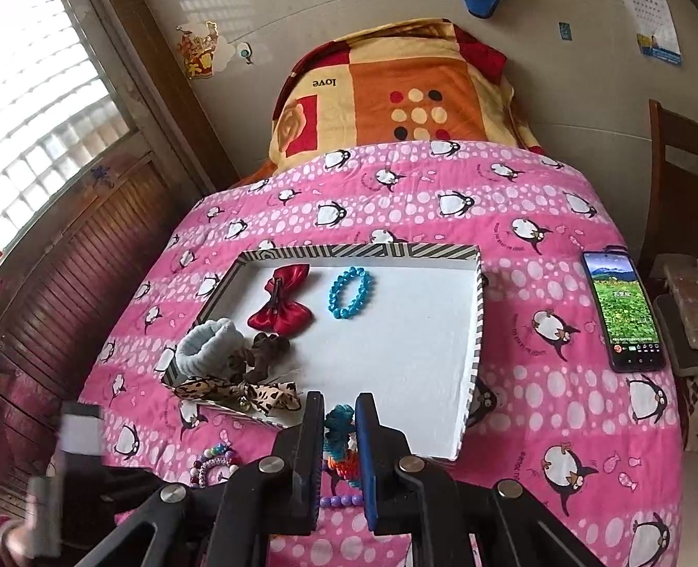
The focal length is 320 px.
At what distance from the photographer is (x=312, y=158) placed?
1.998ft

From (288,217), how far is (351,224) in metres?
0.125

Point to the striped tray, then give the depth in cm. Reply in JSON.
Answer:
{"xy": [477, 328], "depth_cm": 27.3}

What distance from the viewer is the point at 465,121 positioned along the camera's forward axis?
52.4cm

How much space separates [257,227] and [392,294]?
1.001 ft

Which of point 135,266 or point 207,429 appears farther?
point 135,266

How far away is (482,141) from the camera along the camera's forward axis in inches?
20.13

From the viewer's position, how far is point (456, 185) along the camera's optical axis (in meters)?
0.450

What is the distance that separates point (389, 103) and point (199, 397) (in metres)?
0.612

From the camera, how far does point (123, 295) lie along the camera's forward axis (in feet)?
2.186

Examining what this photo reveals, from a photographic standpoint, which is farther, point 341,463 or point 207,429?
point 207,429

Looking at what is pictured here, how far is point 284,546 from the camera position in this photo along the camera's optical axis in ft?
0.640

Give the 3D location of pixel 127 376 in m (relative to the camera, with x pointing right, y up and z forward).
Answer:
(-0.350, -0.137, 0.398)

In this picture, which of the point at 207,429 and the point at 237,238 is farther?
the point at 237,238

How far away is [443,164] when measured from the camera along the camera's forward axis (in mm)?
485

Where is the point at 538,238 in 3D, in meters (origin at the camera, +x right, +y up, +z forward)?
(0.235, 0.062, 0.344)

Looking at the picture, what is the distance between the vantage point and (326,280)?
409 mm
